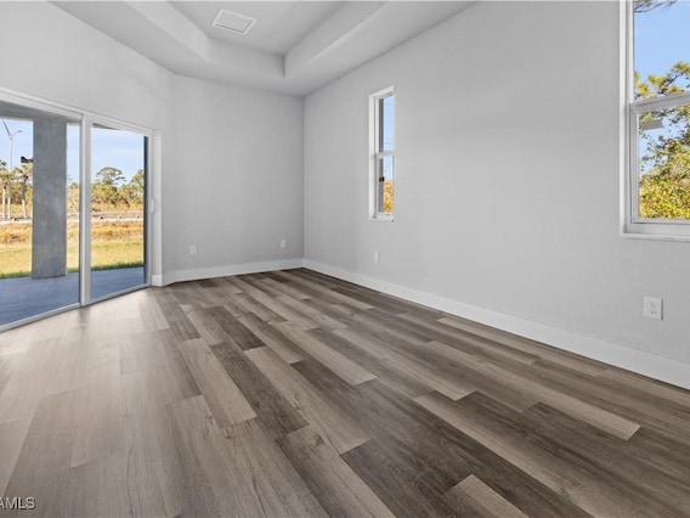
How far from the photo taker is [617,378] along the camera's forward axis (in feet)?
7.07

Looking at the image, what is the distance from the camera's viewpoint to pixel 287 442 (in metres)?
1.54

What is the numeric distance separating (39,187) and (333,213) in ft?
10.6

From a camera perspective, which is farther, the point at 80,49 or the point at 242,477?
the point at 80,49

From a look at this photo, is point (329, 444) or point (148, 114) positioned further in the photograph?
point (148, 114)

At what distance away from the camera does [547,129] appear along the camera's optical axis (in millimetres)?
2659

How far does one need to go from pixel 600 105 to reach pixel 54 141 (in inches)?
174

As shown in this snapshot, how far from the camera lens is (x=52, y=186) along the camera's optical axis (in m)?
3.34

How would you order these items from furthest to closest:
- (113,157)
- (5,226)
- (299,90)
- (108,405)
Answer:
(299,90) > (113,157) > (5,226) > (108,405)

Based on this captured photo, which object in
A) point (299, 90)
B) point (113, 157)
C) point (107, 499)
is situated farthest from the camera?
point (299, 90)

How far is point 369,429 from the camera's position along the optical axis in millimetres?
1642

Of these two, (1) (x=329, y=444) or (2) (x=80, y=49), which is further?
(2) (x=80, y=49)

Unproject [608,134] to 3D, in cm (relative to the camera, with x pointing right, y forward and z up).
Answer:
(166, 233, 78)

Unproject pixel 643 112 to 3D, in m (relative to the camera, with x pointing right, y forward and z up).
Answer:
(1.82, 2.26, 0.89)

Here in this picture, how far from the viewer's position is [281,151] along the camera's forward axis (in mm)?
5652

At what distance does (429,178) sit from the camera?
12.0ft

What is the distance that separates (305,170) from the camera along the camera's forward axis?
5.82m

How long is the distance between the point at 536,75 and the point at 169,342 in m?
3.33

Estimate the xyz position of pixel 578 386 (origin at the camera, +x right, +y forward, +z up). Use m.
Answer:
(1.30, 2.06, -0.71)

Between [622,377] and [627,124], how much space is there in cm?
153

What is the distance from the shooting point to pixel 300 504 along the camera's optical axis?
3.95ft

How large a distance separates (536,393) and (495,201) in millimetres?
1620

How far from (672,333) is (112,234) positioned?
492 cm
